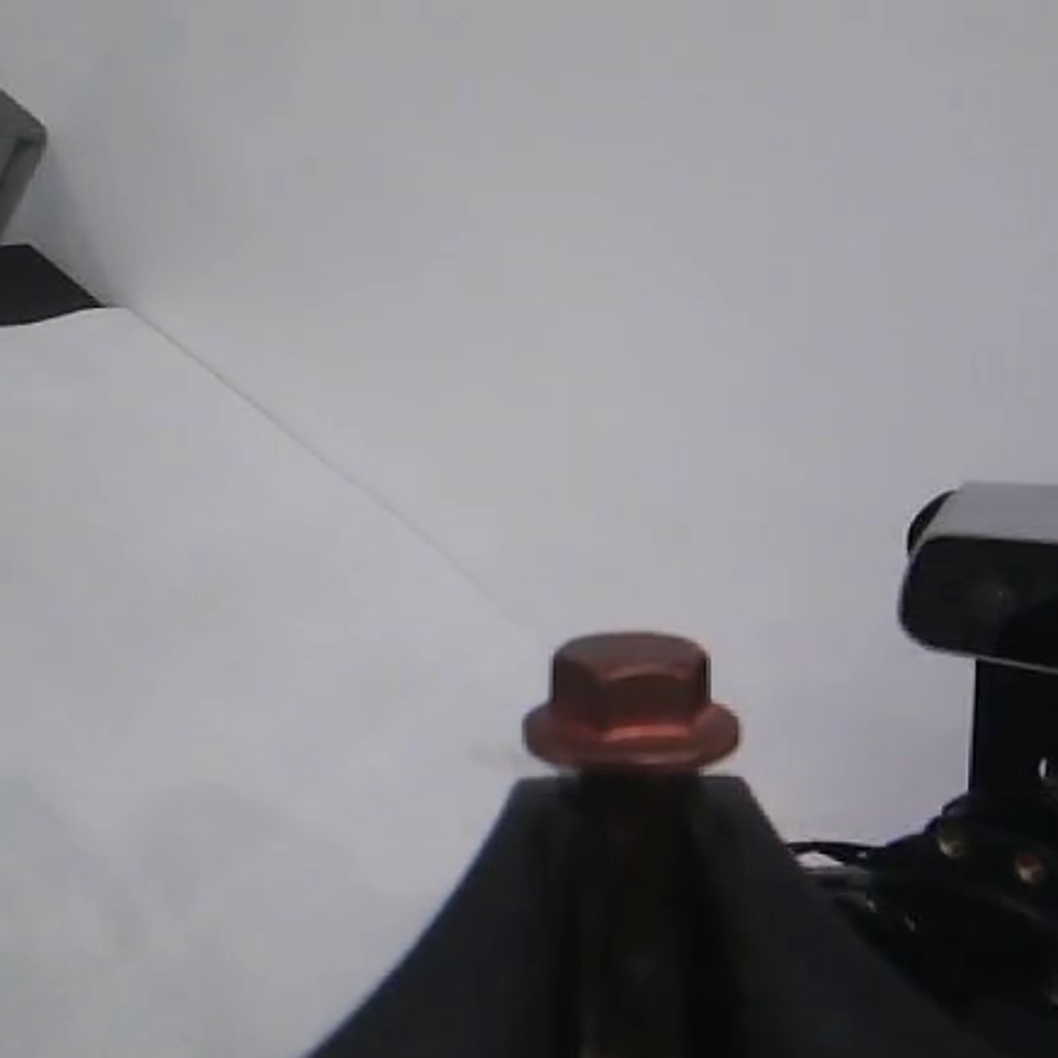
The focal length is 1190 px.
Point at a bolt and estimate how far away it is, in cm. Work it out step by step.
Location: (627, 709)
Endpoints: (544, 703), (719, 703)
Span in pixels = 719 - 544 = 175 px
Real span ≈ 1.7 cm
Depth = focal length × real span / span in pixels = 1190 × 1.7 / 175 = 11.6 cm
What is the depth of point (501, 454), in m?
0.685
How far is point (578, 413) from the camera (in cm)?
66.3
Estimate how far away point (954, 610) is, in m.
0.204
